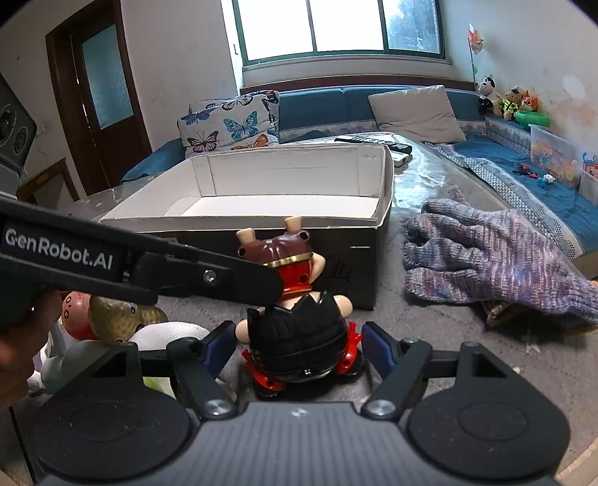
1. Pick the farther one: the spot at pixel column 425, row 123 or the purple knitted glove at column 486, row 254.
The spot at pixel column 425, row 123
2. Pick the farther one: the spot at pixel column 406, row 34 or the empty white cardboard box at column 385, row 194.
The spot at pixel column 406, row 34
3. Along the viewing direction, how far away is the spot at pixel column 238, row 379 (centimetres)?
16.7 cm
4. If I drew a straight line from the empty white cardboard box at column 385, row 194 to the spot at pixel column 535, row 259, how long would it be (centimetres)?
12.3 cm
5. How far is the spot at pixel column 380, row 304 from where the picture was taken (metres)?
0.202 m
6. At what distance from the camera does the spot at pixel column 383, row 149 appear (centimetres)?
28.4 cm
